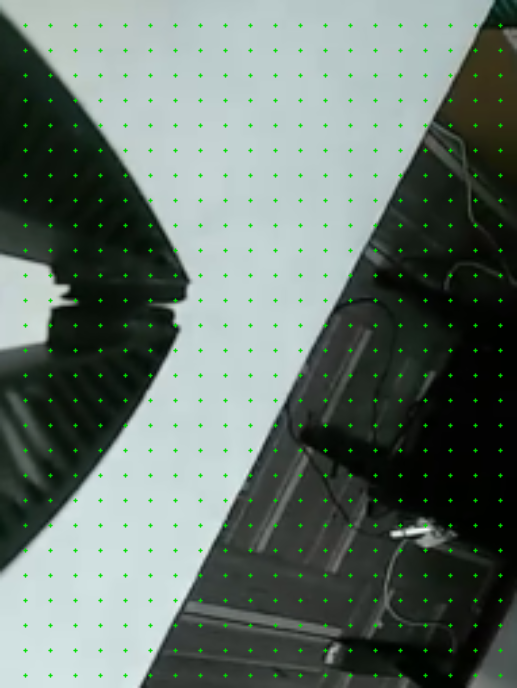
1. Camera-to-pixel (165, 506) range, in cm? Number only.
48.7
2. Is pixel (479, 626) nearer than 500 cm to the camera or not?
yes
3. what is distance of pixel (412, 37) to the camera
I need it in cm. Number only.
50.8
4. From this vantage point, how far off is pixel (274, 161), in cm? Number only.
47.3
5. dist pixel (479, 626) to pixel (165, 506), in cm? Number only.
202.2
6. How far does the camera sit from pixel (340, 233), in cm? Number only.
51.4
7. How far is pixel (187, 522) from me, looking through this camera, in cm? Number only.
49.9
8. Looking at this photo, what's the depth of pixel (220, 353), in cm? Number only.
48.1
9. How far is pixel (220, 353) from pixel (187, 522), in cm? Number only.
10.4
